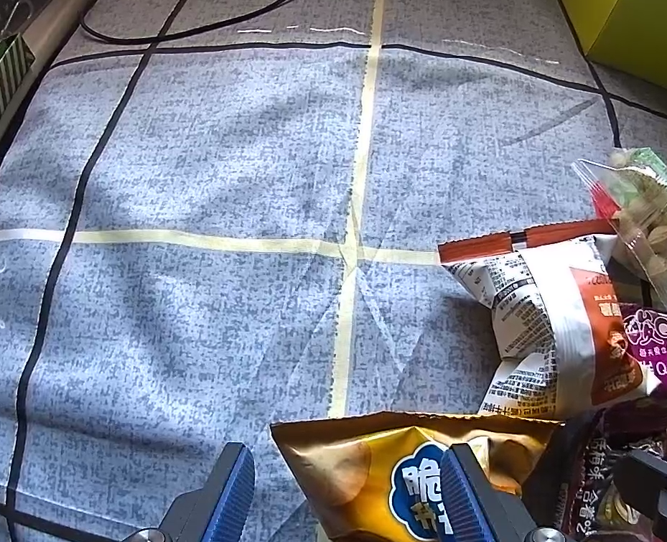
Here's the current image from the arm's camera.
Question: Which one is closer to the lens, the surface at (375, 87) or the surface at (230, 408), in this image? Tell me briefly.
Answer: Closer: the surface at (230, 408)

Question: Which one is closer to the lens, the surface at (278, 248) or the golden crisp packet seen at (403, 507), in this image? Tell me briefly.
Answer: Closer: the golden crisp packet seen at (403, 507)

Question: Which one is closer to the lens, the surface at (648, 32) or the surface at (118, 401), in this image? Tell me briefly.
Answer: Closer: the surface at (118, 401)

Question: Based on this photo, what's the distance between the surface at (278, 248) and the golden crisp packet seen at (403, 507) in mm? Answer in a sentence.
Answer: It comes to 132mm.

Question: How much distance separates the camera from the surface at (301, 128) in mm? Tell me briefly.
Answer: About 245mm from the camera.

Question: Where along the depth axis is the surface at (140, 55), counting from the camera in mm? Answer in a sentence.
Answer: It's roughly 280mm from the lens.

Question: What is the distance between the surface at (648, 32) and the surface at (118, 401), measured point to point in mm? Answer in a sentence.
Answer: They're about 426mm apart.

